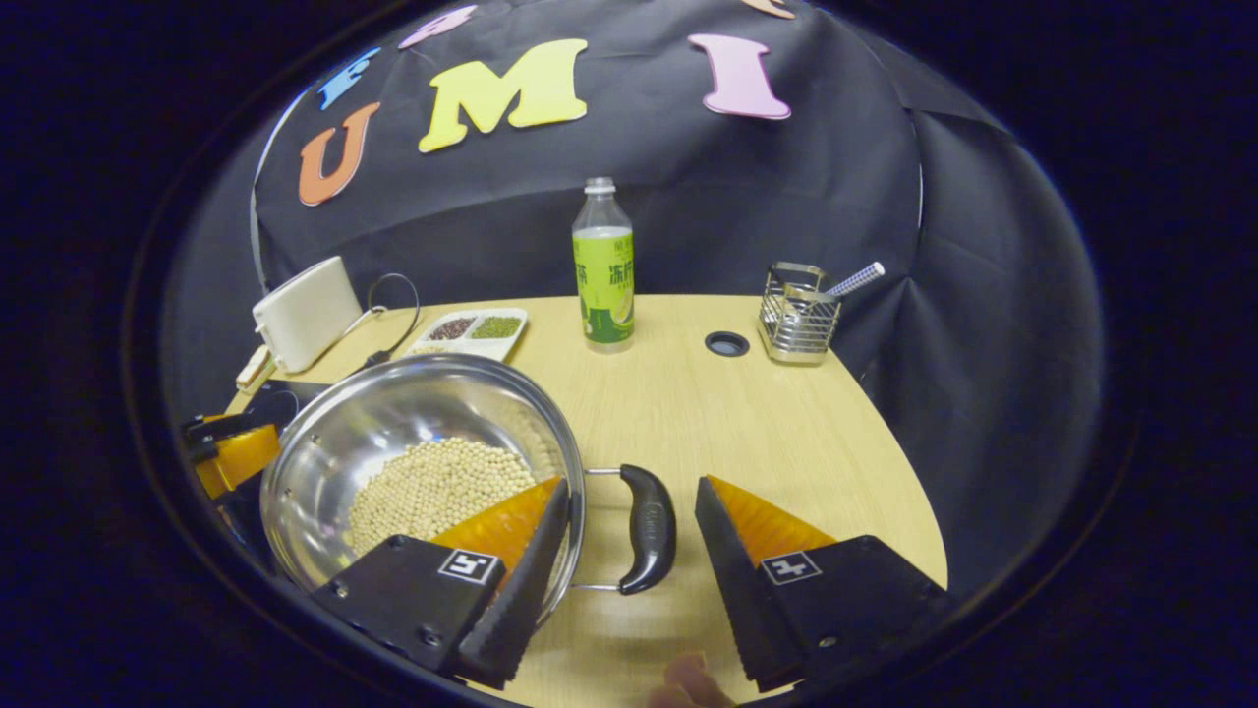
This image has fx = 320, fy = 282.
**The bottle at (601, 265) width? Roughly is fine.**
A grasp on the bottle at (601, 265) requires a jaw opening of about 6 cm.

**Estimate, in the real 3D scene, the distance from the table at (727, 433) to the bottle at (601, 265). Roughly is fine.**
From the table at (727, 433) to the bottle at (601, 265) it is 22 cm.

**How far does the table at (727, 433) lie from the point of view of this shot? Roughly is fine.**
Seen from the camera, the table at (727, 433) lies at a depth of 26 cm.

